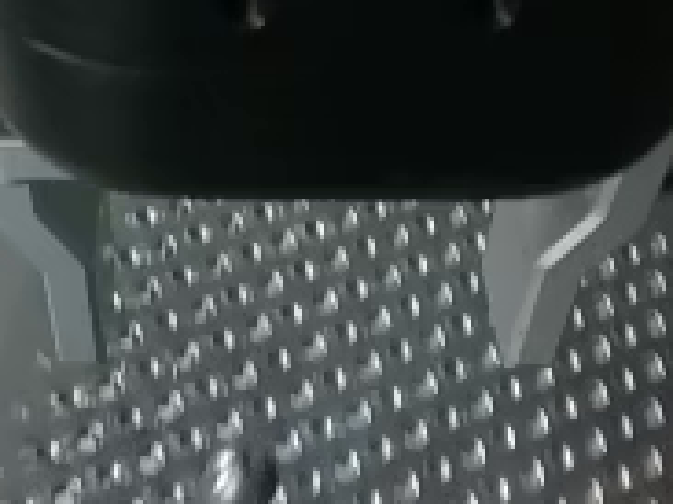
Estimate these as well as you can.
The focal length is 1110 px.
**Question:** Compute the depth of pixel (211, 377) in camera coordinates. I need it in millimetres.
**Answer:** 365 millimetres

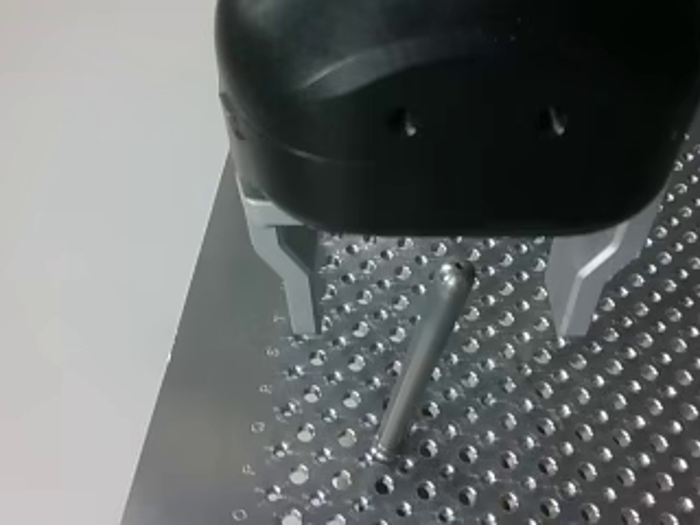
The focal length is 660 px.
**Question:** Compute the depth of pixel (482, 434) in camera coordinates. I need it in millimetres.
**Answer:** 328 millimetres

